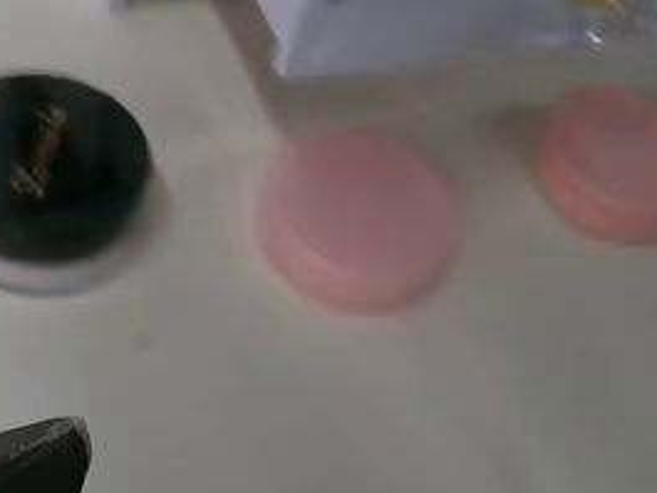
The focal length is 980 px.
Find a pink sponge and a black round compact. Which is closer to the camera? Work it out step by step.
Pink sponge: at (358, 221), depth ~ 27.0 cm
Black round compact: at (38, 154), depth ~ 23.7 cm
Compare the depths: 23.7 < 27.0
Closer: black round compact
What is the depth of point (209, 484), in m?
0.233
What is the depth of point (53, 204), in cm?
23.2
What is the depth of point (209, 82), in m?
0.298
